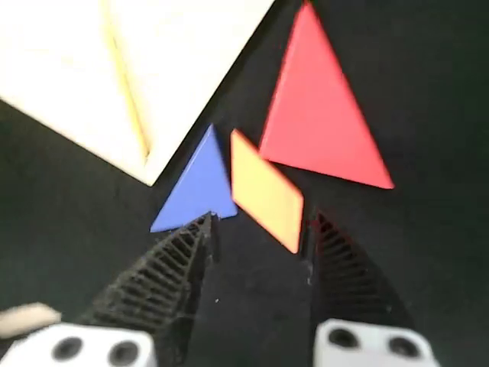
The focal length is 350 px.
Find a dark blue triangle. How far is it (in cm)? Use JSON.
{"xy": [197, 188], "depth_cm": 17.3}
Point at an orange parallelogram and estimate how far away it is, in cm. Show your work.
Pixel: (266, 191)
Opposite edges: (245, 211), (281, 174)
Size in pixels = sqrt((281 - 245)^2 + (211 - 174)^2) = 52 px
Real size: about 2.8 cm
Depth = focal length * real size / size in pixels = 350 * 2.8 / 52 = 18.8 cm
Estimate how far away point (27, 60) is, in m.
0.151
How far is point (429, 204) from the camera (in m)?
0.182
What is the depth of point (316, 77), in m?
0.154
